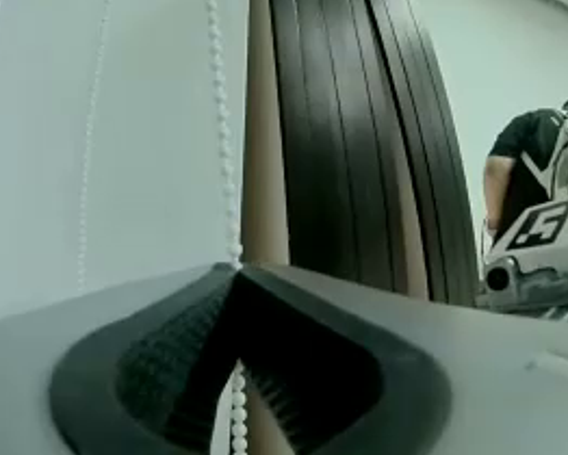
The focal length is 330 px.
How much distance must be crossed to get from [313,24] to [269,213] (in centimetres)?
25.3

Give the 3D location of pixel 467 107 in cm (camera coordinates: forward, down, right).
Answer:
(182.8, -65.7, 114.4)

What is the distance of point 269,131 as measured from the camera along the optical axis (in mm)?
342

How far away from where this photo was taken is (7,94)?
20.1 cm

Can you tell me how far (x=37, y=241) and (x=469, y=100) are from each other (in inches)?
87.77

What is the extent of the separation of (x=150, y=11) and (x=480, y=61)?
2.321 metres

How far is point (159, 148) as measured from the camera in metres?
0.258

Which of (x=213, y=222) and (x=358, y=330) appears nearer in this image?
(x=358, y=330)

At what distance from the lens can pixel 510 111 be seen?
1.979 metres

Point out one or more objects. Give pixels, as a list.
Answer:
- beads (237, 427)

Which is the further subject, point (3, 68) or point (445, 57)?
point (445, 57)

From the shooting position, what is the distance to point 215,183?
10.98 inches

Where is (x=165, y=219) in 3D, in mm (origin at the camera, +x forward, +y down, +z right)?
(269, -3, -98)

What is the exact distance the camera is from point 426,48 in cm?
54.8

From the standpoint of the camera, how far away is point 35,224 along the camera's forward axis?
0.231m

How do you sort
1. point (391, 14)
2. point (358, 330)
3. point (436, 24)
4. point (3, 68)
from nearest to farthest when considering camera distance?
point (358, 330) → point (3, 68) → point (391, 14) → point (436, 24)

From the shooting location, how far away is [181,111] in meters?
0.259

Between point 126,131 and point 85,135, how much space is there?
36 mm
